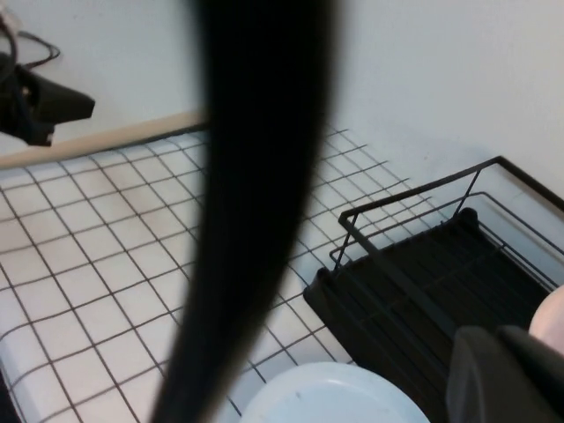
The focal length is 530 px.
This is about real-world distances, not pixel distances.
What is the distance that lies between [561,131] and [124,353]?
22.59 inches

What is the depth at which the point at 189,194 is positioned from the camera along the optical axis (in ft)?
2.356

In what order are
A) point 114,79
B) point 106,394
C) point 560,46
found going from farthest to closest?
point 114,79 > point 560,46 > point 106,394

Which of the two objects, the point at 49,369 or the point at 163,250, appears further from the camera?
the point at 163,250

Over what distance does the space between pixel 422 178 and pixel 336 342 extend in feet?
1.196

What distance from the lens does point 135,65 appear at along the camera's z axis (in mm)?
815

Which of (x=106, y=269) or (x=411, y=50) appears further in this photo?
(x=411, y=50)

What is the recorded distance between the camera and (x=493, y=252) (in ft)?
2.450

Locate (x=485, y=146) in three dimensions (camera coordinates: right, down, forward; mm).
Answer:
(293, -99, 748)

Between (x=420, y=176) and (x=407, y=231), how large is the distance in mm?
132

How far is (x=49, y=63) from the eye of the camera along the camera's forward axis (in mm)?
753

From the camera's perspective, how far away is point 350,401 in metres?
0.522

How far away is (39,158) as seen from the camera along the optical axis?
70.6 centimetres

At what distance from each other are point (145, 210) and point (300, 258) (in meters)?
0.207

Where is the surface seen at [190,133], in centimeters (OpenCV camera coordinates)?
(-12.9, -12.9, 81.5)

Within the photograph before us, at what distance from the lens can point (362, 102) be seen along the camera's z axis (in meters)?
0.894

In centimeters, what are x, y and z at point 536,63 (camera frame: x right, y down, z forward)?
(32.0, -18.9, 65.7)

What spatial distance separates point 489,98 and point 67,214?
22.25 inches

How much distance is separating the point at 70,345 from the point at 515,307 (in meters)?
0.527

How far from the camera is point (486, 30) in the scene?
0.692m

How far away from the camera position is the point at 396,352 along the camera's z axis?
57.8 cm

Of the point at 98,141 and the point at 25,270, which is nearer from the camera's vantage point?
the point at 25,270

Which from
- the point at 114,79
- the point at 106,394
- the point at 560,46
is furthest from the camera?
the point at 114,79
